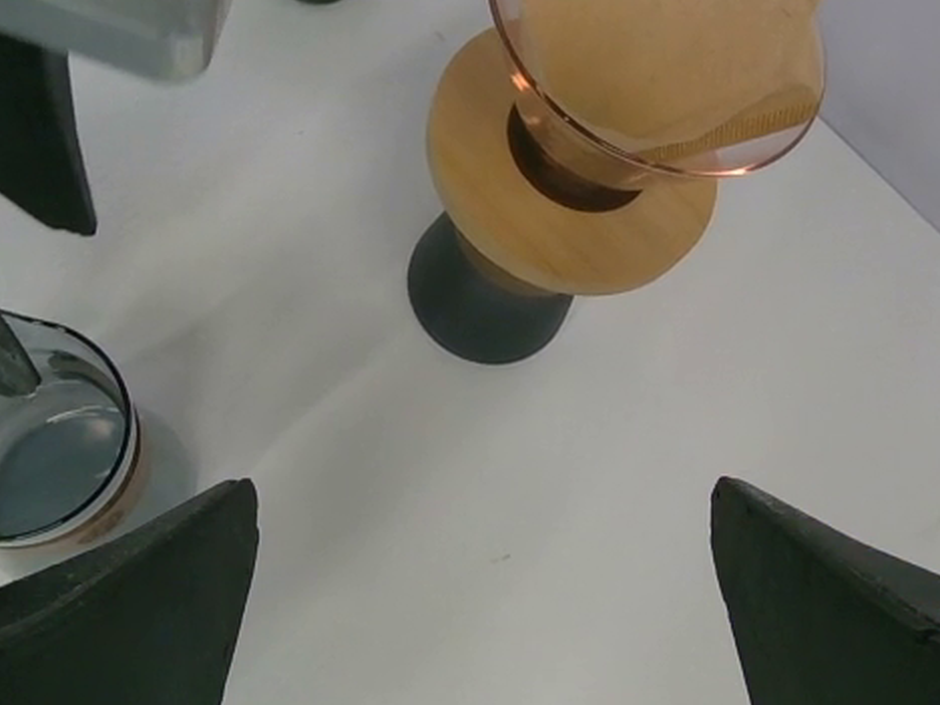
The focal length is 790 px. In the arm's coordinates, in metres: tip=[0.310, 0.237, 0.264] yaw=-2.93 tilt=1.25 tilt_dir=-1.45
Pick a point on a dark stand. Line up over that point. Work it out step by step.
Dark stand: pixel (489, 322)
Going straight down, the gripper lands at: (356, 617)
Gap right in the picture ≈ 0.055 m
Gap up in the picture ≈ 0.140 m
Picture right, in the arm's axes = (cos(yaw), sin(yaw)) = (cos(-2.93), sin(-2.93)) = (-0.978, -0.210)
Picture up, in the arm's axes = (-sin(yaw), cos(yaw)) = (0.210, -0.978)
Move = gap right × picture right + gap up × picture up = 0.055 × (-0.978, -0.210) + 0.140 × (0.210, -0.978) = (-0.024, -0.148) m
New position = tip + move = (0.310, 0.237) + (-0.024, -0.148) = (0.286, 0.089) m
Length of the move = √((-0.024)² + (-0.148)²) = 0.150 m
Lined up to begin with (within 0.02 m)? 0.150 ≥ 0.02, so no
